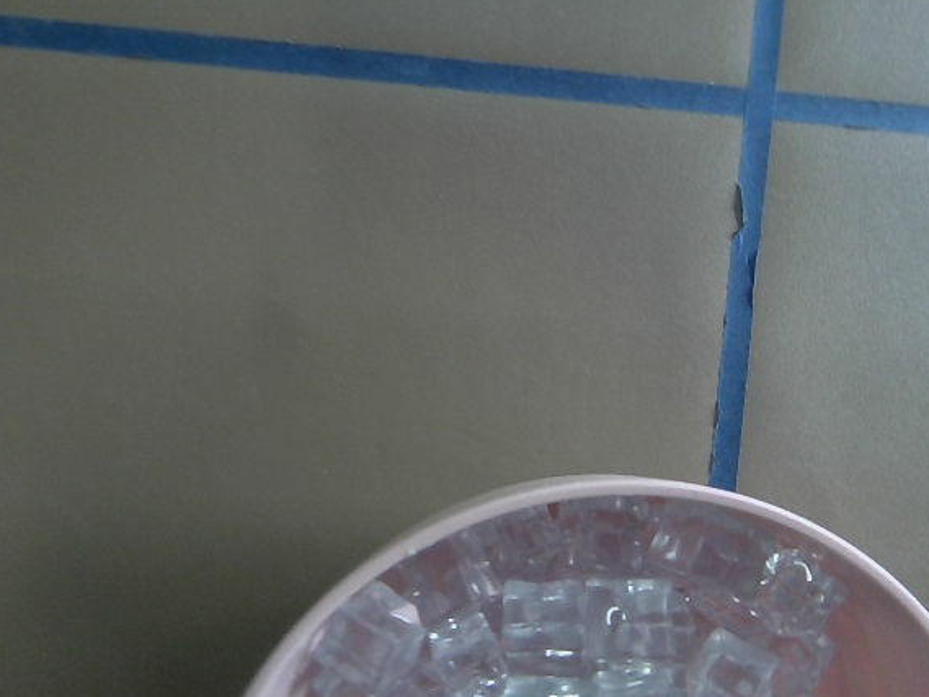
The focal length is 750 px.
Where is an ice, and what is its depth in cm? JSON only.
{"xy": [541, 609], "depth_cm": 22.4}
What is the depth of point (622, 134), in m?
0.27
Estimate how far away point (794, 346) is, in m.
0.28
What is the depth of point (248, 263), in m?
0.26
